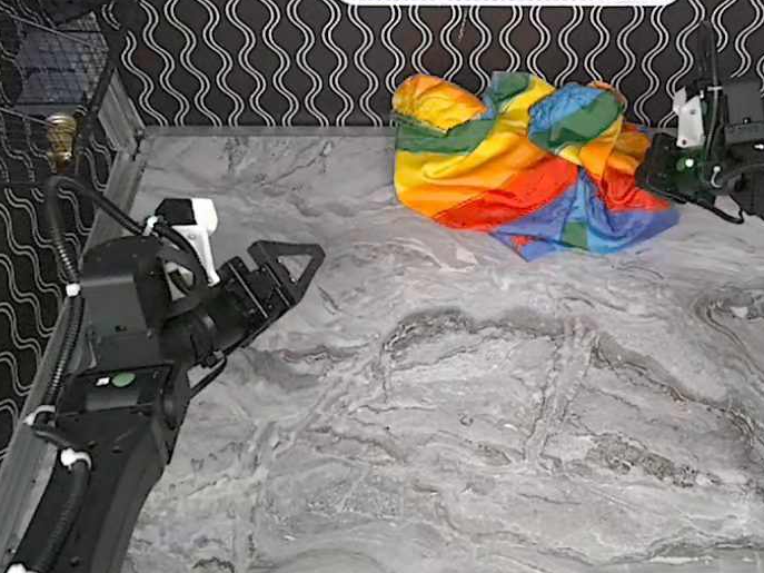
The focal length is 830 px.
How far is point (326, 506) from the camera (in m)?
0.880
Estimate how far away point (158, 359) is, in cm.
64.2
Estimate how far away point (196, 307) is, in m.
0.706
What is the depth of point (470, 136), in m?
1.128
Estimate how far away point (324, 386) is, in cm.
97.1
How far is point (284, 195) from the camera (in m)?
1.153
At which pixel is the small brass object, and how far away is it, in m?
(61, 126), 0.825 m
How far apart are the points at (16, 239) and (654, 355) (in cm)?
76.9
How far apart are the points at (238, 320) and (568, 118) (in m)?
0.568
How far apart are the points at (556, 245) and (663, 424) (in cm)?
26.8
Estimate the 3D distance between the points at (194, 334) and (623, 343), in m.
0.521
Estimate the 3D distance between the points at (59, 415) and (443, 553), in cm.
42.7
